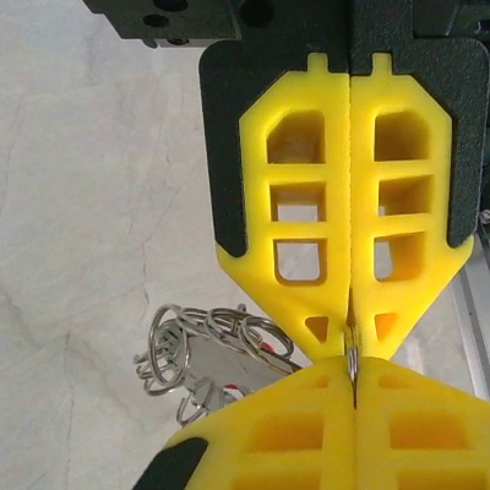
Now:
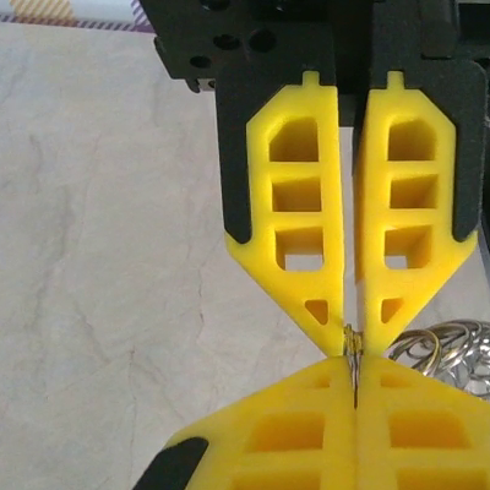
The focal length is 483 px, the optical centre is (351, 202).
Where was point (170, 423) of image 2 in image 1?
[113, 412]
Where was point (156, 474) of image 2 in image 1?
on the gripper
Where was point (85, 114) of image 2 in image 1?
[6, 67]
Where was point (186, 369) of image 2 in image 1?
[130, 353]
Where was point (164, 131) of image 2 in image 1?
[101, 91]
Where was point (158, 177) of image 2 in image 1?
[95, 141]
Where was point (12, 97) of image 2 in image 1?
out of view
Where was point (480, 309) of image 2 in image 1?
hidden
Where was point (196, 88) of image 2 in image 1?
[154, 45]
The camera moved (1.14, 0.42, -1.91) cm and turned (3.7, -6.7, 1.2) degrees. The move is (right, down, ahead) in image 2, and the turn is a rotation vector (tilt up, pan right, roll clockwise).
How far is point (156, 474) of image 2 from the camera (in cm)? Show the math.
Match in image 1: it moves with the camera, so can't triangulate
Depth ≈ 5.7 cm
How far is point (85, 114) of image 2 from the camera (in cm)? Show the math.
Match in image 1: (6, 67)
Lens distortion: too large to triangulate
Depth ≈ 53.6 cm
